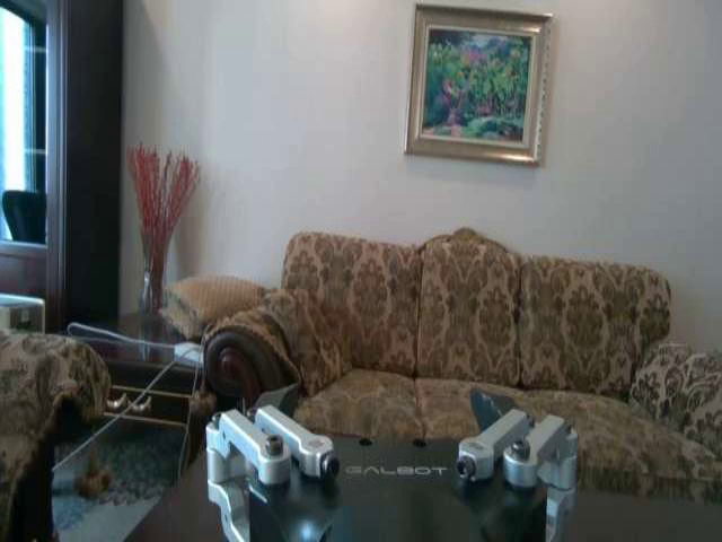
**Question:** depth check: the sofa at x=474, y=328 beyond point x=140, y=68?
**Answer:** No.

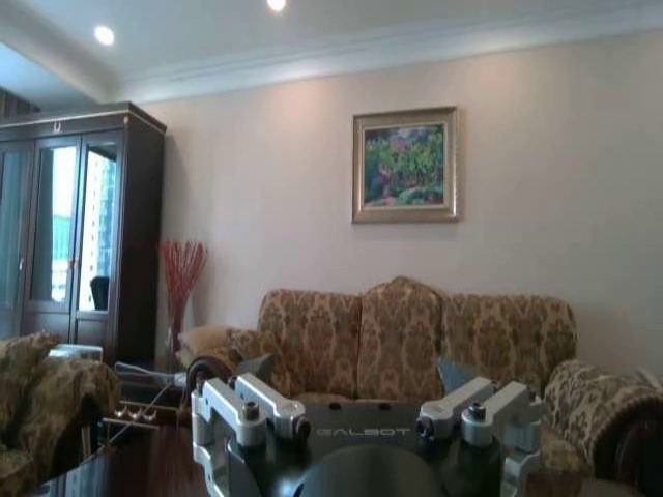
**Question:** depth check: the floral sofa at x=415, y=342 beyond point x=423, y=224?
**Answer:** No.

